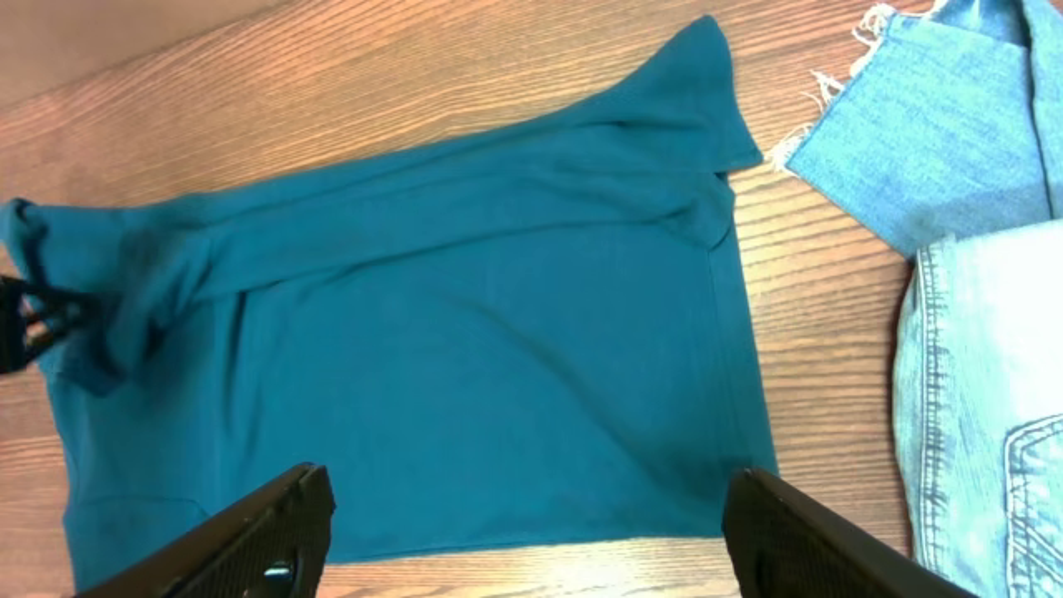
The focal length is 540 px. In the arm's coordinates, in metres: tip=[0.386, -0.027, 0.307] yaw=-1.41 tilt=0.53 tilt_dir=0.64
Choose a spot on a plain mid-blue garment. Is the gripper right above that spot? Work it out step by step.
Plain mid-blue garment: pixel (440, 318)
Spot straight below the gripper: (640, 360)
Error right in the picture ≈ -0.161 m
Error up in the picture ≈ 0.030 m
Picture right, in the arm's axes = (cos(yaw), sin(yaw)) = (cos(-1.41), sin(-1.41)) = (0.160, -0.987)
Picture up, in the arm's axes = (-sin(yaw), cos(yaw)) = (0.987, 0.160)
Move = error right * picture right + error up * picture up = -0.161 * (0.160, -0.987) + 0.030 * (0.987, 0.160) = (0.004, 0.164) m
Target = tip + move = (0.386, -0.027) + (0.004, 0.164) = (0.390, 0.137) m
Length of the move = sqrt(0.004^2 + 0.164^2) = 0.164 m
Lined up (within 0.02 m)? 0.164 >= 0.02, so no
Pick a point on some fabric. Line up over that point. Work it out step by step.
Fabric: pixel (932, 148)
Spot straight below the gripper: (640, 360)
Error right in the picture ≈ 0.189 m
Error up in the picture ≈ 0.144 m
Picture right, in the arm's axes = (cos(yaw), sin(yaw)) = (cos(-1.41), sin(-1.41)) = (0.160, -0.987)
Picture up, in the arm's axes = (-sin(yaw), cos(yaw)) = (0.987, 0.160)
Move = error right * picture right + error up * picture up = 0.189 * (0.160, -0.987) + 0.144 * (0.987, 0.160) = (0.172, -0.164) m
Target = tip + move = (0.386, -0.027) + (0.172, -0.164) = (0.558, -0.191) m
Length of the move = sqrt(0.172^2 + (-0.164)^2) = 0.238 m
Lined up already (within 0.02 m)? 0.238 >= 0.02, so no
